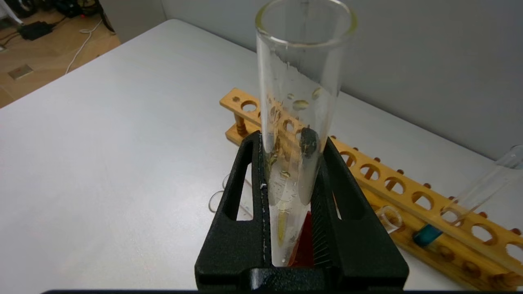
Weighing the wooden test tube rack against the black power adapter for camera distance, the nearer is the wooden test tube rack.
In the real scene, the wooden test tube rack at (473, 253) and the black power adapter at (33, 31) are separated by 270.7 cm, point to point.
